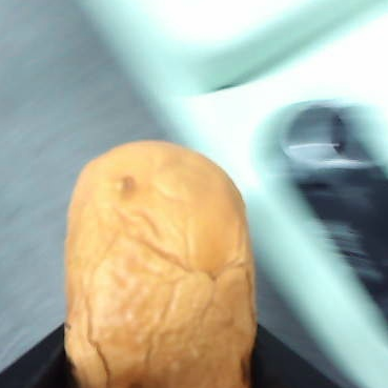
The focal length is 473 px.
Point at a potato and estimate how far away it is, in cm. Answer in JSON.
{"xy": [159, 309], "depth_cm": 9.6}
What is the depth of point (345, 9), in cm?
21.3
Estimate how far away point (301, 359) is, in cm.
9.7
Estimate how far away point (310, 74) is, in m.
0.224
